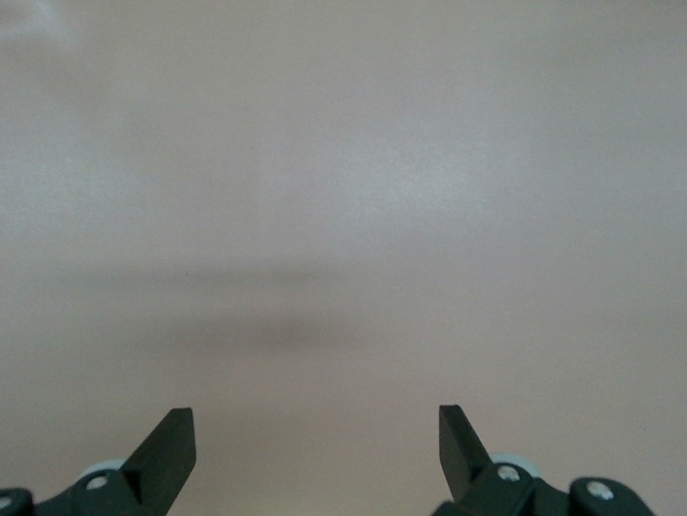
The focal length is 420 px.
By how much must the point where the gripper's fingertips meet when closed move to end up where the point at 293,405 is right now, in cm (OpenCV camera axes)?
(-7.2, 17.1, 49.1)

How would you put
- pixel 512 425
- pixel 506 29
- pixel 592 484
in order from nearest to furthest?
pixel 592 484, pixel 506 29, pixel 512 425

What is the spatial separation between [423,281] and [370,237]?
105 mm

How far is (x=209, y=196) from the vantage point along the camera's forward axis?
0.622 meters

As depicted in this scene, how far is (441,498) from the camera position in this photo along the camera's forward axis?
2.200ft

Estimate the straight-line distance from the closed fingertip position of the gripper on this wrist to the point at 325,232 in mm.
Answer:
475

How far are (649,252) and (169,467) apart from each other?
2.381 feet

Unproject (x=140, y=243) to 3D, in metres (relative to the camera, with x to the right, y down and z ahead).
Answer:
(-0.313, -0.025, 0.629)

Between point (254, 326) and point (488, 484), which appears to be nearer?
point (488, 484)

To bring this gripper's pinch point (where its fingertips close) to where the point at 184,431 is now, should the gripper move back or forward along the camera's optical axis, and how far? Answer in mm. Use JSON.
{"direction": "back", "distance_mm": 22}

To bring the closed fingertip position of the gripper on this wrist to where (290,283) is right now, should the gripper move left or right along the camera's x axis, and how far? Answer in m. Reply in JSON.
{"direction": "left", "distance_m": 0.074}

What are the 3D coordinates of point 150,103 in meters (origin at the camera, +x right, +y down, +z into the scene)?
(-0.288, -0.230, 0.608)

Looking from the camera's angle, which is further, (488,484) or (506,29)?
(506,29)

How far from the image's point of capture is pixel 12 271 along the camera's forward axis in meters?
0.631

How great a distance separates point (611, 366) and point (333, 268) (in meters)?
0.463

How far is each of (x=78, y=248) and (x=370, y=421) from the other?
20.67 inches

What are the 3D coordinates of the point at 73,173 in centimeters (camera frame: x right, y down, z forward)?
(-40.9, -12.9, 61.7)

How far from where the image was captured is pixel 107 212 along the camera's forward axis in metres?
0.624

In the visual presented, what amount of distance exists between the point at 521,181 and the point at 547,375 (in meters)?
0.306

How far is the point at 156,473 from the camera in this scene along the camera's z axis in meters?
0.120

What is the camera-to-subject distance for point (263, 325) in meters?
0.642

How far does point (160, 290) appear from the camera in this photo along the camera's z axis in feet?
2.087

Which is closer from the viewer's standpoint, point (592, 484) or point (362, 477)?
point (592, 484)

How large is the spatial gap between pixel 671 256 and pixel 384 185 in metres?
0.453

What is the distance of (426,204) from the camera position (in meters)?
0.623

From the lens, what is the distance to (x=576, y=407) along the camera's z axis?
2.148 ft

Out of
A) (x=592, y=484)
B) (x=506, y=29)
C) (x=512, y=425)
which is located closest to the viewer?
(x=592, y=484)
